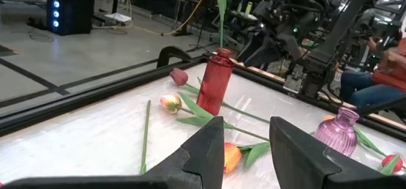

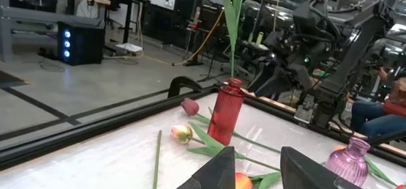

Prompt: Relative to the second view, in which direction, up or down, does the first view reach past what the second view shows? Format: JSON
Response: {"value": "down"}

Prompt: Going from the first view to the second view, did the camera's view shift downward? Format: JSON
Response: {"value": "no"}

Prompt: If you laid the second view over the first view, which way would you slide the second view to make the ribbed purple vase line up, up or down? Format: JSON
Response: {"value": "up"}

